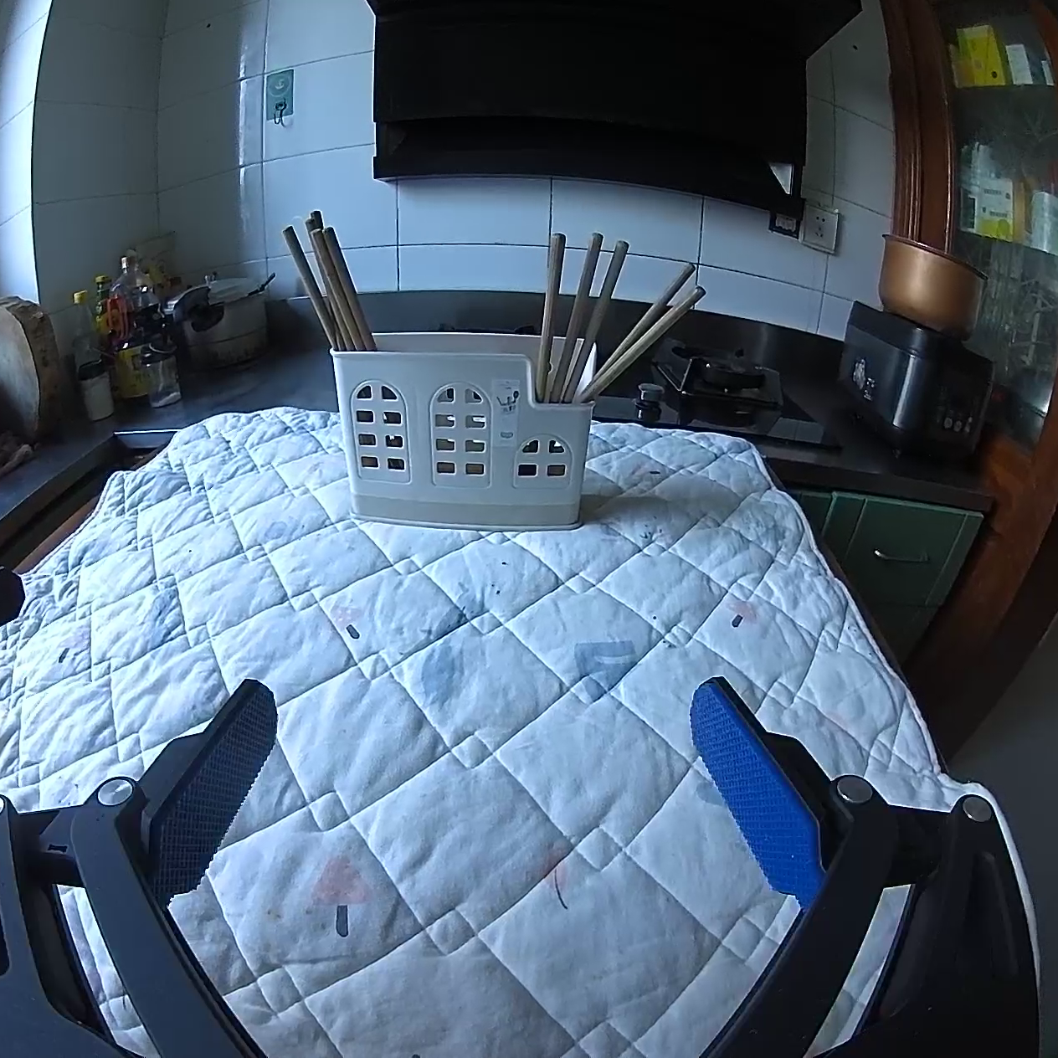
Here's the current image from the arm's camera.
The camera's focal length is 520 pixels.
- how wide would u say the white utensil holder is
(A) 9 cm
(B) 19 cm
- B
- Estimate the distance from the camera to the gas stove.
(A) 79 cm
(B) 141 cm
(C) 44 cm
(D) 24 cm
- A
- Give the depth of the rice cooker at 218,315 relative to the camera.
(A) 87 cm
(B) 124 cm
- A
